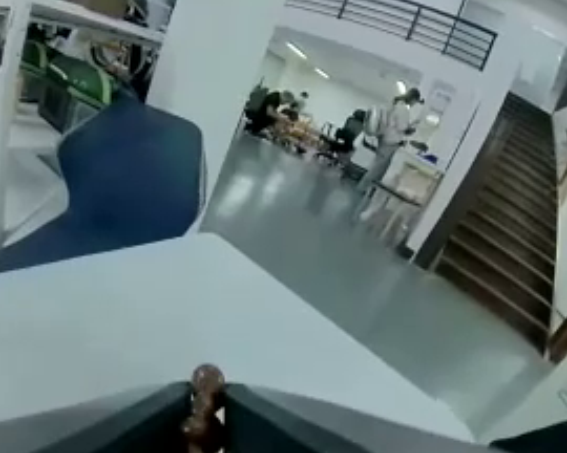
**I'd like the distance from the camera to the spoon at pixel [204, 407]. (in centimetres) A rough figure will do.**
9cm

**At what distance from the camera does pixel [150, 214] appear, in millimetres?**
838mm

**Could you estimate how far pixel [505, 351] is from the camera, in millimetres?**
2066mm

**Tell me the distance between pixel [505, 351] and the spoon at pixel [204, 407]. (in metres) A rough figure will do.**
2.70m

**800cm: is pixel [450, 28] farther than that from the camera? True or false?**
False

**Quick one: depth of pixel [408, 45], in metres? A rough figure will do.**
5.74m

